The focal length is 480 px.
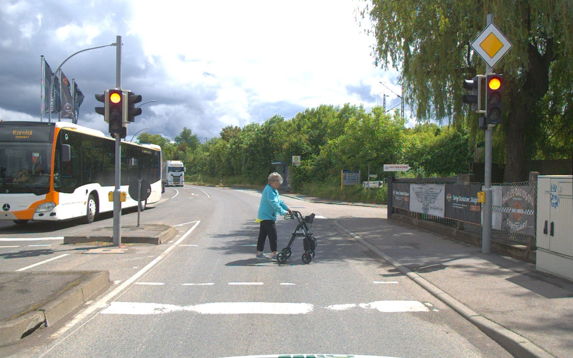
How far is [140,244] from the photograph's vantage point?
10343 mm

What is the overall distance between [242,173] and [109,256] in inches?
2637

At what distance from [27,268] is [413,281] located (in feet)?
20.1

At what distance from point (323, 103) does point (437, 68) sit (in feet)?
112

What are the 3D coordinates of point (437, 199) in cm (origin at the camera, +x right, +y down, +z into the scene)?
(387, 58, 1275)

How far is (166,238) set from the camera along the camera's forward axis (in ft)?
36.6

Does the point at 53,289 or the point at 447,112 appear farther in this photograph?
the point at 447,112

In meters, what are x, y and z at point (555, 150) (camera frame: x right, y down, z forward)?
(11.53, -1.06, 21.06)

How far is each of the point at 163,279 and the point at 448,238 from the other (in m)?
6.95

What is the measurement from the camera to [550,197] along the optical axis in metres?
7.05

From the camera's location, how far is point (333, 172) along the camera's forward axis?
41.2m

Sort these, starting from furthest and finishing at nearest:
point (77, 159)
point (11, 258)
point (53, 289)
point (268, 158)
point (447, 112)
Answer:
point (268, 158), point (447, 112), point (77, 159), point (11, 258), point (53, 289)

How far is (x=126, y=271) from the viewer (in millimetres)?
7691

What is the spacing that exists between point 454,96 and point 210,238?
12390mm

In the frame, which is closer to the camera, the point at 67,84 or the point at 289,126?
the point at 67,84

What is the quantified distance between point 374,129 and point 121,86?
2755 cm

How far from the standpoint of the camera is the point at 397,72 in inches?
760

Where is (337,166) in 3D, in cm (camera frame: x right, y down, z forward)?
(357, -74, 3690)

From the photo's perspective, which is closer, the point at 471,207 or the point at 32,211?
the point at 471,207

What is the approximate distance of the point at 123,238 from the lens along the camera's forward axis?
1042cm

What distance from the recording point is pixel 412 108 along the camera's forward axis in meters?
19.7

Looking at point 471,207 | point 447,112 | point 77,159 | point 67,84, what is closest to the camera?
point 471,207

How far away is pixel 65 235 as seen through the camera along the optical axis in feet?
40.4
